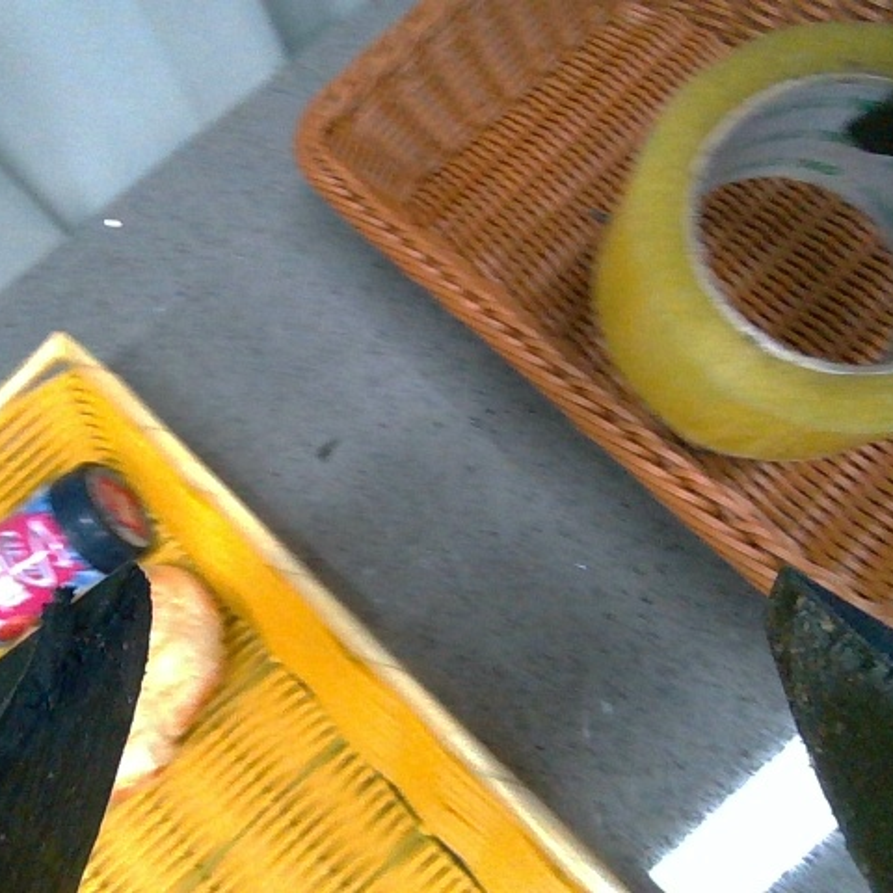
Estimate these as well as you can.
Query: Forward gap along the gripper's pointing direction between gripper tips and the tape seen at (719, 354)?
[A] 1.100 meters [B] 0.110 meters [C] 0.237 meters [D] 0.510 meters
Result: B
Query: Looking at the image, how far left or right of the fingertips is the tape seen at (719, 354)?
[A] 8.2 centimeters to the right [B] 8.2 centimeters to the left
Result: A
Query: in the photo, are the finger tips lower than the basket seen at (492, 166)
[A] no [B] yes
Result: B
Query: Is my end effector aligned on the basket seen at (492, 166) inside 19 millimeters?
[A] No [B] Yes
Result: A
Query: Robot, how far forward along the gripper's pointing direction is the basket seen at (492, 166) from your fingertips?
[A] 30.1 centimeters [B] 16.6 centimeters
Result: A
